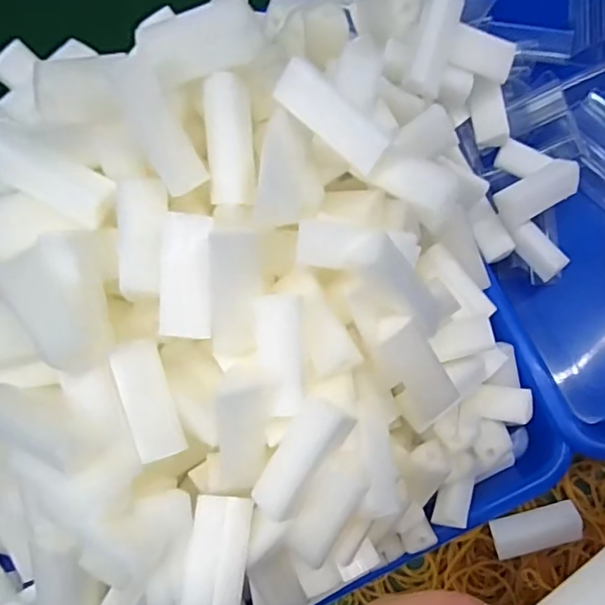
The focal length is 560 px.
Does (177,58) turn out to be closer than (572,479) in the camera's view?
Yes

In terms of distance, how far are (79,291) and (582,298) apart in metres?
0.26

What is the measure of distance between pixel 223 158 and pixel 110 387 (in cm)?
9.5

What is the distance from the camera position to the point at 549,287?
32.0 cm

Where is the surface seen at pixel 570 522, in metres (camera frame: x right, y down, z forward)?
(0.137, 0.112, 0.256)

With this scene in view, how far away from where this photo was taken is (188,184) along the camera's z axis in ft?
0.78

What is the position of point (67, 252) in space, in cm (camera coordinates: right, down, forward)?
(-7.9, -1.5, 21.9)

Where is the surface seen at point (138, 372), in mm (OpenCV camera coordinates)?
(-58, 28, 220)

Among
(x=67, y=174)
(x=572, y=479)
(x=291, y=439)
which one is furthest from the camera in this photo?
(x=572, y=479)

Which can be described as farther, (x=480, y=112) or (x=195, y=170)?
(x=480, y=112)

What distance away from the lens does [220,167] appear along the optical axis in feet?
0.78

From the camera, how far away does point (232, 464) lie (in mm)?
216

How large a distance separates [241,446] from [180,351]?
0.06m

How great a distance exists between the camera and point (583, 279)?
0.32 metres

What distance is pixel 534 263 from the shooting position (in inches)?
11.77

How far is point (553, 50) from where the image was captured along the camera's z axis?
1.166 feet

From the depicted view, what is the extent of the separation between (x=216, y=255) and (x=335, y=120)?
68 millimetres

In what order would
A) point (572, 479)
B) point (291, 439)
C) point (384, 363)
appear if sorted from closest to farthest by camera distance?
point (291, 439) < point (384, 363) < point (572, 479)

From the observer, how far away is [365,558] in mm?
229

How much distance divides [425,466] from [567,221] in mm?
182

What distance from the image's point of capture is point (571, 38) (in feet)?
1.16

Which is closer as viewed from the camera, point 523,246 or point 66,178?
point 66,178

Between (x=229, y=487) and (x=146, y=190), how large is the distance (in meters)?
0.12
